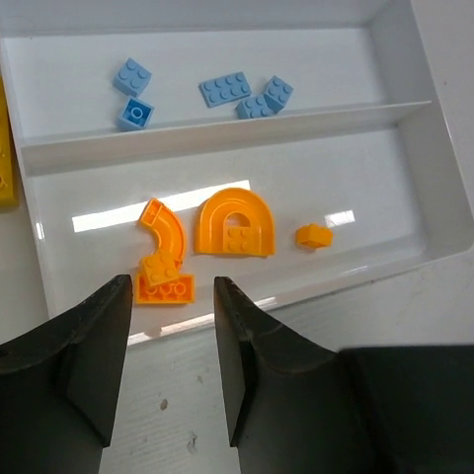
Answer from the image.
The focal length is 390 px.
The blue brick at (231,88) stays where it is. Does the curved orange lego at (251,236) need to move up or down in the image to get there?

up

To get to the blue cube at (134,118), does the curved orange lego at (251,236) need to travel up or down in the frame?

up

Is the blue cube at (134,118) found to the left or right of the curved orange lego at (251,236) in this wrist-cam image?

left

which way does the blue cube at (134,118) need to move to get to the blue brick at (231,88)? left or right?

right

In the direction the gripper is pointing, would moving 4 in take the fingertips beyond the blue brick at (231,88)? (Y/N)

N

